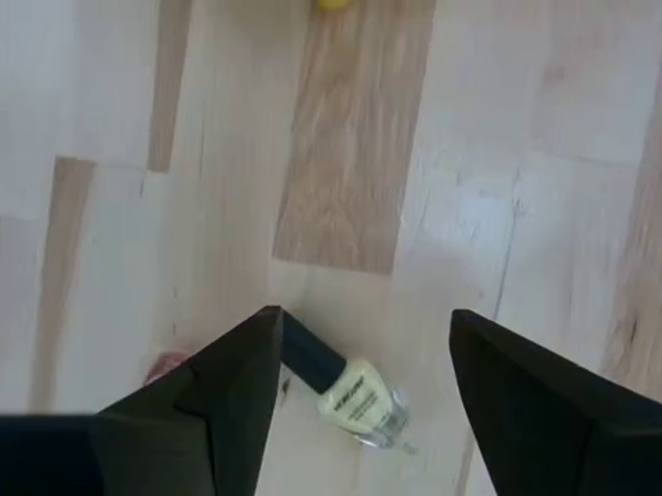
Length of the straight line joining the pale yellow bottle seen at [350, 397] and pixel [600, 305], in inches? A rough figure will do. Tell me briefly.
Somewhere around 4 inches.
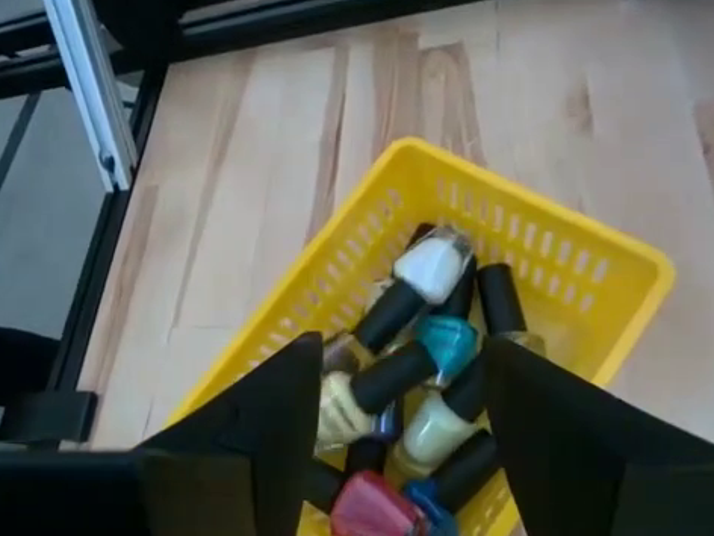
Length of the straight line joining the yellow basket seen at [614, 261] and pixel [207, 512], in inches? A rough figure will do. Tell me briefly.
Somewhere around 6 inches.
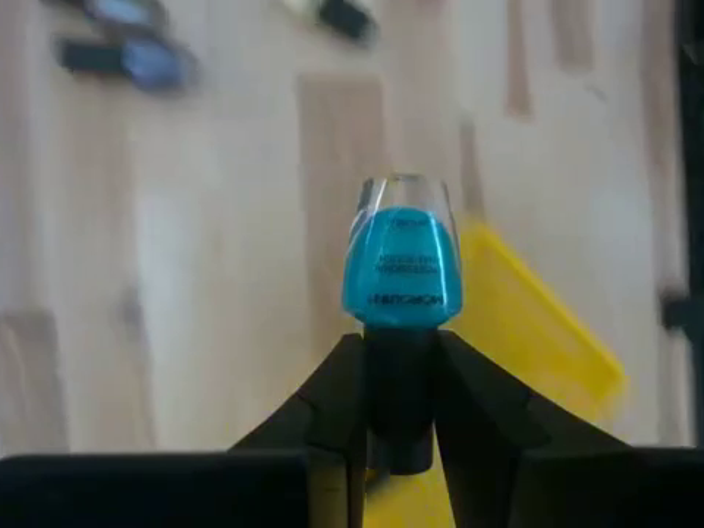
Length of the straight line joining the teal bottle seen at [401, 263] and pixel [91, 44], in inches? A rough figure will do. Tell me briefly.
Somewhere around 9 inches.
